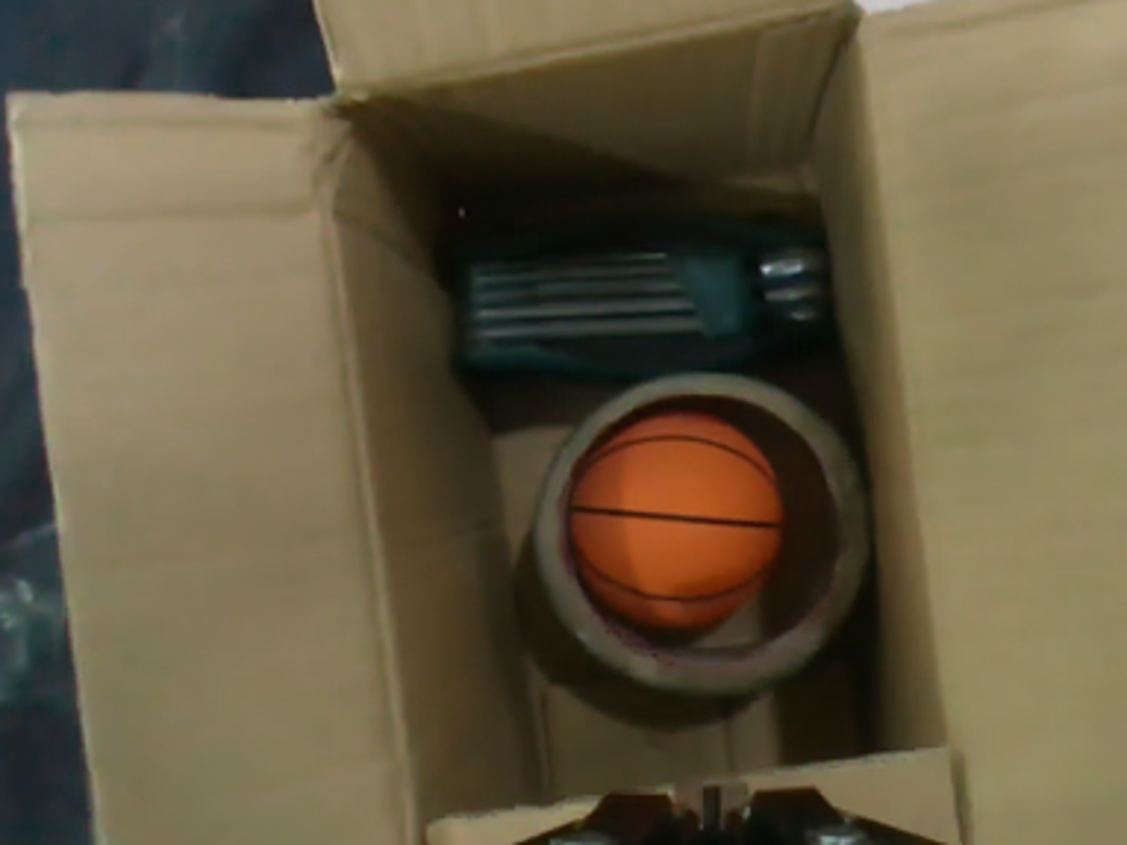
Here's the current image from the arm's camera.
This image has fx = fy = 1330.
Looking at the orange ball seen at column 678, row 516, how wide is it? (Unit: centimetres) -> approx. 5.6 centimetres
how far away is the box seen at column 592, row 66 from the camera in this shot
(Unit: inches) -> approx. 10.8 inches
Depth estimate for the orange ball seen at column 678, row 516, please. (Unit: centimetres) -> approx. 34.4 centimetres
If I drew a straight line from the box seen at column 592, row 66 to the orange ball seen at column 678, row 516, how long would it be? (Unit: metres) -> approx. 0.120 metres
